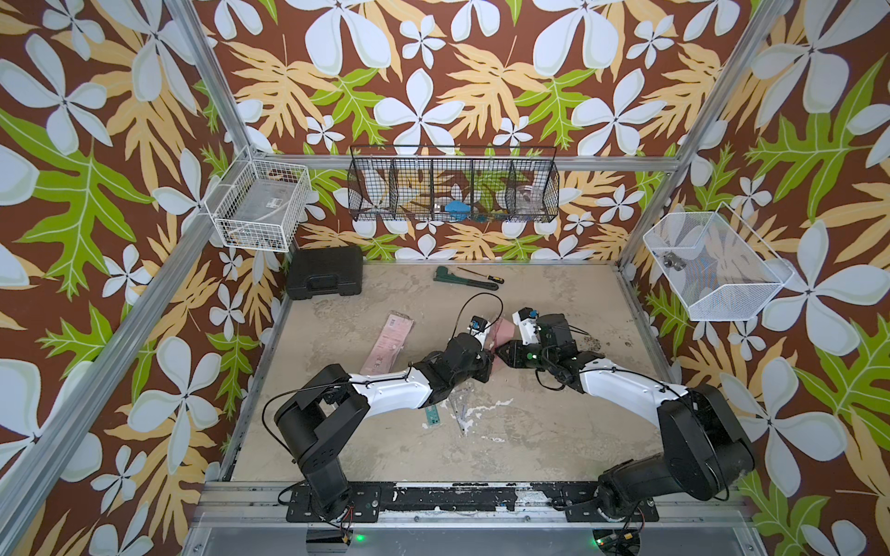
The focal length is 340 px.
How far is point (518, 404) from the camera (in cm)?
90.8
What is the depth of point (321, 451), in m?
0.456
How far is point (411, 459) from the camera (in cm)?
82.2
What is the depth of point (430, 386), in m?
0.630
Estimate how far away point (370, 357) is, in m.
0.984
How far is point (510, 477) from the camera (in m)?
0.800
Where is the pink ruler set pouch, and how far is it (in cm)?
(384, 354), 98.5 cm
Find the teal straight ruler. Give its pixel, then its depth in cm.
(433, 413), 88.9 cm
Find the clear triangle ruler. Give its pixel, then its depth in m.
(459, 400), 0.910 m
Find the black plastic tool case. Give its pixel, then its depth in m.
(333, 270), 1.188 m
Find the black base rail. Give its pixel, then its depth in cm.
(365, 503), 75.5 cm
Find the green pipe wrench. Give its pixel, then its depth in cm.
(443, 274), 117.9 cm
